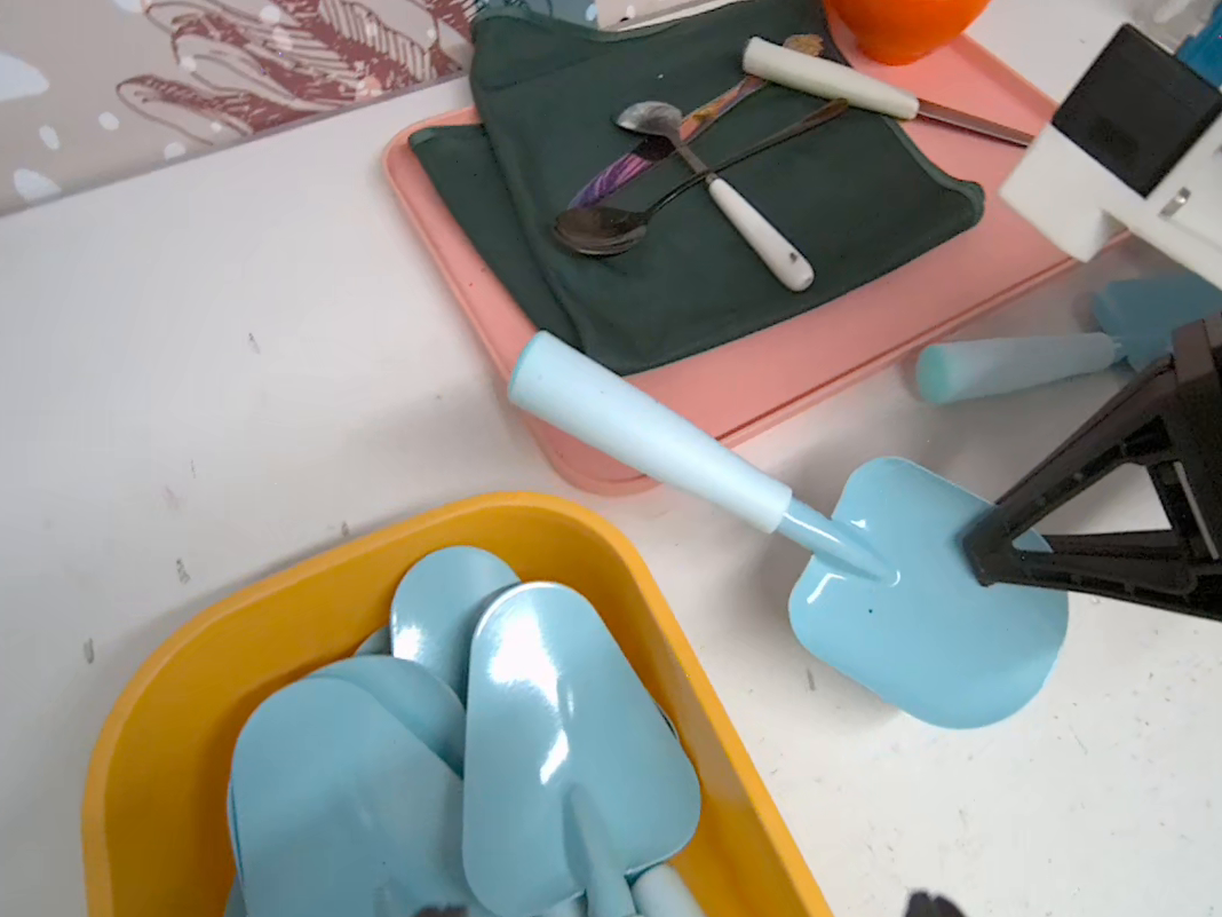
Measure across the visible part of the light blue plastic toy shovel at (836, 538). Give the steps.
Physical size ≈ 20.1 cm
Edges: (530, 343), (1048, 673)
Size in the image = √((1048 − 530)² + (673 − 343)²) = 614 px
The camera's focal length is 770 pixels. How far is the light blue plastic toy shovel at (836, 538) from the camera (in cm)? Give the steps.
Depth = focal length × physical size ÷ size in the image = 770 × 20.1 ÷ 614 = 25.2 cm
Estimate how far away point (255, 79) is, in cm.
47.7
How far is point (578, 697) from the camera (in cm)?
24.6
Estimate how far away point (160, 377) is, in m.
0.363
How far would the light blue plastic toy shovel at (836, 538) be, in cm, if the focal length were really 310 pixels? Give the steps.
Depth = focal length × physical size ÷ size in the image = 310 × 20.1 ÷ 614 = 10.1 cm
